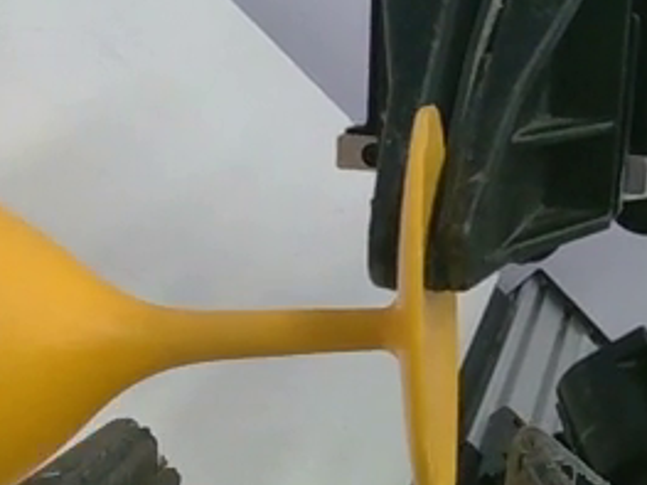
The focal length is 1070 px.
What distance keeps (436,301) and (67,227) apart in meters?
0.377

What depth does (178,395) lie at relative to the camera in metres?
0.520

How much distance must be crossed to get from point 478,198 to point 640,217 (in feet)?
0.603

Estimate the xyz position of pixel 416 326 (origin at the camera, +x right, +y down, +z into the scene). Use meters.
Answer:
(0.016, 0.015, 0.183)

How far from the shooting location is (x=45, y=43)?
63.4 cm

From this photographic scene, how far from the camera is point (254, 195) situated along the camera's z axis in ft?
2.227

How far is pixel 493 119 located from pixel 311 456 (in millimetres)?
375

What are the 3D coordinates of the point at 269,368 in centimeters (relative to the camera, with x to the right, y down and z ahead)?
(-2.9, 6.9, 58.1)

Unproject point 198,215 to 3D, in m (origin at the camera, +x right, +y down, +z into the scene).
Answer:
(-0.072, -0.015, 0.625)

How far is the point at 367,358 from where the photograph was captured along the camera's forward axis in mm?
652

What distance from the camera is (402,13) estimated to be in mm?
231

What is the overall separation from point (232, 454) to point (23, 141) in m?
0.196

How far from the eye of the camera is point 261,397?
0.562m

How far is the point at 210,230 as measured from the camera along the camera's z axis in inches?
24.62

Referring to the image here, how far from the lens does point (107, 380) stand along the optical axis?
0.185m

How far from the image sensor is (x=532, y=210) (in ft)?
0.815
